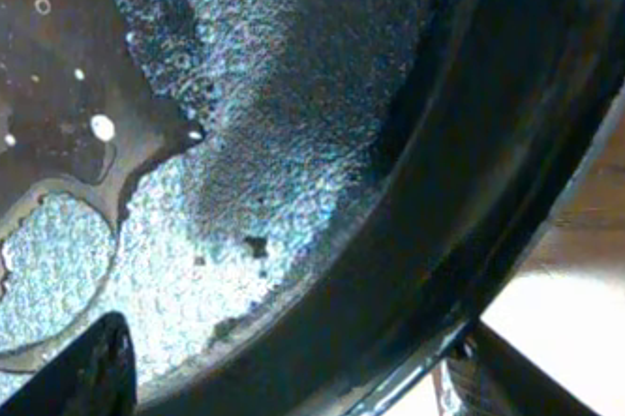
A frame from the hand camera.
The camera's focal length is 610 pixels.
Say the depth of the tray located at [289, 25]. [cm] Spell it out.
nine centimetres
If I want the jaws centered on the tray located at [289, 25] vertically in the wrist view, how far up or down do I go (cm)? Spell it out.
five centimetres up
